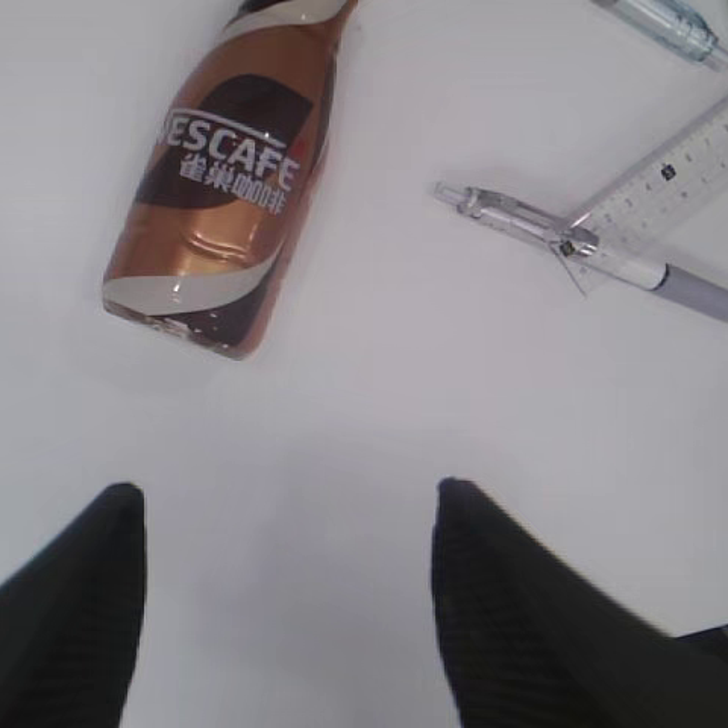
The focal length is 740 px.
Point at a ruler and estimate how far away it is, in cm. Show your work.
Position in the image: (716, 150)
Edges: (663, 145), (708, 202)
Size in pixels = √((708 - 663)² + (202 - 145)²) = 73 px
Physical size ≈ 2.9 cm
Depth = focal length × physical size / size in pixels = 740 × 2.9 / 73 = 29.4 cm
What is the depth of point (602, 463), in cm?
30.4
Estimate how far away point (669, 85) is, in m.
0.303
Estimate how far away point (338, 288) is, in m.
0.294
